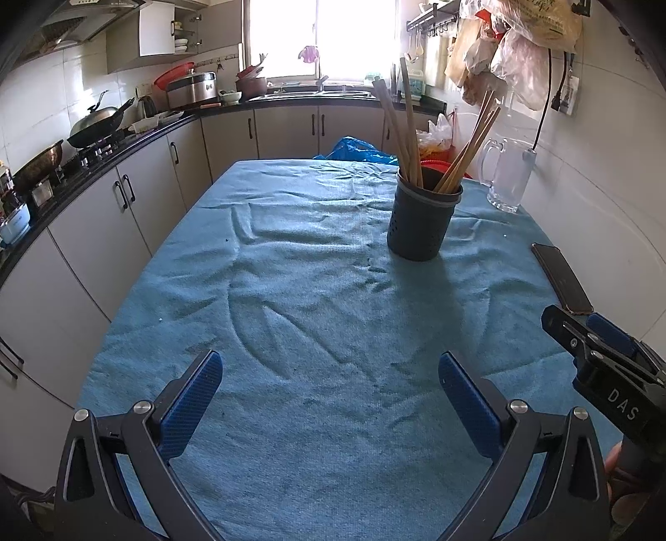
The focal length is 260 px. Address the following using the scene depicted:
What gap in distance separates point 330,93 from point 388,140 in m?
0.514

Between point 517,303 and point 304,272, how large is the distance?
279 mm

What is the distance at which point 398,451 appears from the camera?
0.525 ft

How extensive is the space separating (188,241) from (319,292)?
21.6 cm

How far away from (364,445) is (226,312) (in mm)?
183

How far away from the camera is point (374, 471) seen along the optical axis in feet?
0.488

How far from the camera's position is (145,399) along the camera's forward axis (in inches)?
6.63

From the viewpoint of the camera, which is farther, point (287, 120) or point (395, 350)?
point (287, 120)

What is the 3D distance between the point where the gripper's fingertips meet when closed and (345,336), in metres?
0.110

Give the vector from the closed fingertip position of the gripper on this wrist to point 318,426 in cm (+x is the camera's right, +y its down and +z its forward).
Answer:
(-1.0, 8.2, 4.5)

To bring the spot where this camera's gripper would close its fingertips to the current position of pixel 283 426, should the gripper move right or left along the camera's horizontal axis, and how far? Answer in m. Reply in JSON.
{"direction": "left", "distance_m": 0.037}

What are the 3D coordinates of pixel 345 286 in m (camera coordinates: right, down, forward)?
(0.015, 0.010, 0.282)

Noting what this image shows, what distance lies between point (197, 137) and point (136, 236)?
74.3 cm

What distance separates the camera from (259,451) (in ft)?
0.515

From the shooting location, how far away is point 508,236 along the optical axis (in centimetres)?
37.5

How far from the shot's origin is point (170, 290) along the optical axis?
0.866ft

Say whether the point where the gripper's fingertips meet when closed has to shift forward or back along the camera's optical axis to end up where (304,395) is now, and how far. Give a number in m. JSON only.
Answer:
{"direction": "forward", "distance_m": 0.063}

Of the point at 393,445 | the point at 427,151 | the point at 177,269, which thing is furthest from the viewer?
the point at 427,151

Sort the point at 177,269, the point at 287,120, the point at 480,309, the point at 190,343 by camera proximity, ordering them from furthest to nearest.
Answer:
the point at 287,120
the point at 177,269
the point at 480,309
the point at 190,343

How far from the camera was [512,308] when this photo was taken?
263 mm

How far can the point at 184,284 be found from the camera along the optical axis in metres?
0.272

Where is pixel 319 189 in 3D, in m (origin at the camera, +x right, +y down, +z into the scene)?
(-0.020, -0.158, 0.445)

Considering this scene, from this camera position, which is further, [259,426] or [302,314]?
[302,314]

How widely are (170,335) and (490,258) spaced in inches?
16.84

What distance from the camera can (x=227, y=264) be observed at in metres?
0.299

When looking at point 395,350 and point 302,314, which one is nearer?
point 395,350

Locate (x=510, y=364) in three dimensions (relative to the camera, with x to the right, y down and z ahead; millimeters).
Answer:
(190, 92, 210)
